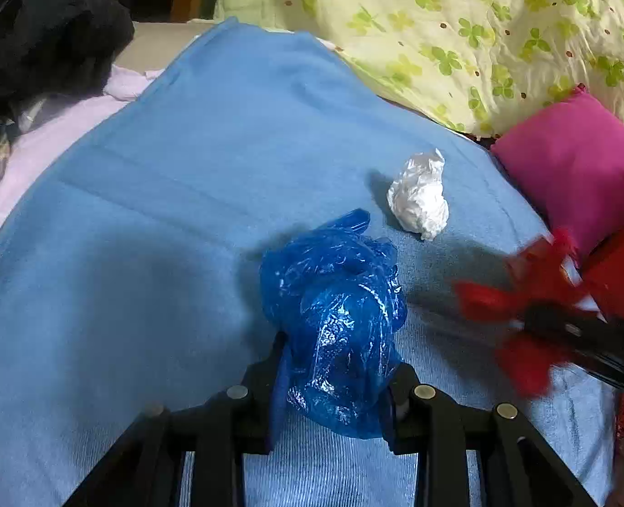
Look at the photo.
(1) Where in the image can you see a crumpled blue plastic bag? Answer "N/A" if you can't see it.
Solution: (334, 316)
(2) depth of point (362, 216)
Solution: 14 cm
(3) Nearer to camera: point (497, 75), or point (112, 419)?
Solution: point (112, 419)
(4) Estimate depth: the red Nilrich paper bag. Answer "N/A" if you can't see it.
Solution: N/A
